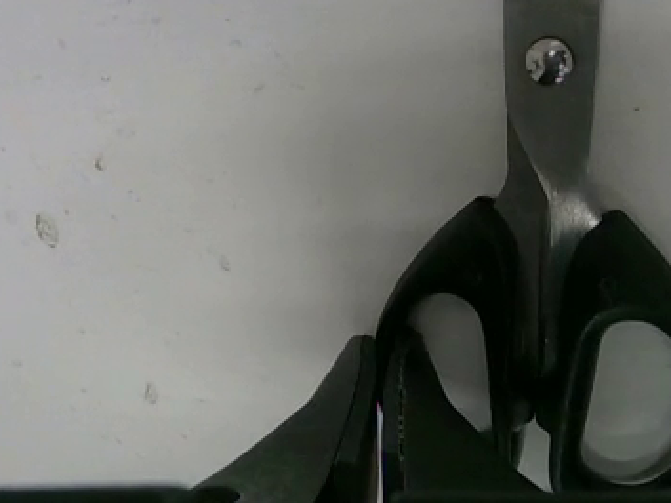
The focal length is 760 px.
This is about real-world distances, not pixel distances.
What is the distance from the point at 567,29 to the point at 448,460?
65mm

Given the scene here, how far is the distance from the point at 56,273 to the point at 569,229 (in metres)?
0.122

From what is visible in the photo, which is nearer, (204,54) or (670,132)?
(670,132)

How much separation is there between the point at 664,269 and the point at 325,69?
0.216 ft

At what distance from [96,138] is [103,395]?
72 millimetres

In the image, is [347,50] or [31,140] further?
[31,140]

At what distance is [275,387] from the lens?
171mm

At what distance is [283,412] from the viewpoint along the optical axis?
0.569 feet

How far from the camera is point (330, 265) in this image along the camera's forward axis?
14.9cm

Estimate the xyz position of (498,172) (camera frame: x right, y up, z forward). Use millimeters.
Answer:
(28, 13, 125)

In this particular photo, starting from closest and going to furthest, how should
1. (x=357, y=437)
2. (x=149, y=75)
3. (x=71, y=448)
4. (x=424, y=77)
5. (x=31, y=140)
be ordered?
(x=357, y=437) < (x=424, y=77) < (x=149, y=75) < (x=31, y=140) < (x=71, y=448)

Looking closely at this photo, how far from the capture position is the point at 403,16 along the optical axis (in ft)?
0.395

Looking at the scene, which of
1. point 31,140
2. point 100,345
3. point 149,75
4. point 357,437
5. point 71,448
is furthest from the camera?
point 71,448

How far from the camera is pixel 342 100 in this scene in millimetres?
132

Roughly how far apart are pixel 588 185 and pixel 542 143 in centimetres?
1.0

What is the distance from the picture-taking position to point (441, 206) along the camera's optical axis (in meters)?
0.133

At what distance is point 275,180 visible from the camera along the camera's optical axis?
146mm

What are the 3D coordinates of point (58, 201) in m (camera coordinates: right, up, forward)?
(-0.061, 0.011, 0.174)

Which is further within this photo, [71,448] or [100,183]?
[71,448]

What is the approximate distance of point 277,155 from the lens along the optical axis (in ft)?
0.469

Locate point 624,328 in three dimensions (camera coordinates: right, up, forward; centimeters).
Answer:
(5.0, -1.3, 12.7)

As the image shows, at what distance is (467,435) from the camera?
9.0 centimetres

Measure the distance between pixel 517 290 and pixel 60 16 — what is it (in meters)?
0.101
